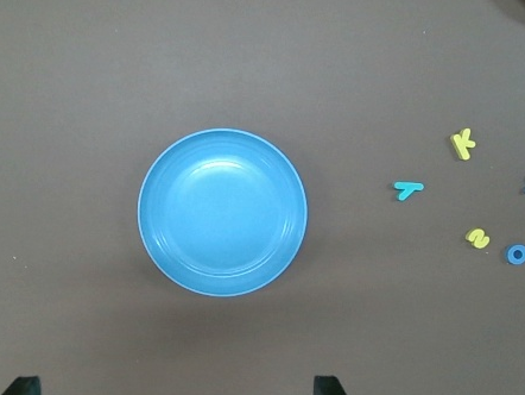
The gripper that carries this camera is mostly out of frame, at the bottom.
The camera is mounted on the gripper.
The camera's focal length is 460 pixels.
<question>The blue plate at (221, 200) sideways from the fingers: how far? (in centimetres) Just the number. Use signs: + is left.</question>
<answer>-2.6</answer>
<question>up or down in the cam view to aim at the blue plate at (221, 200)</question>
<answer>up</answer>
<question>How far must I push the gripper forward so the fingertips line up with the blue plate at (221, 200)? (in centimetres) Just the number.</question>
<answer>39.4</answer>
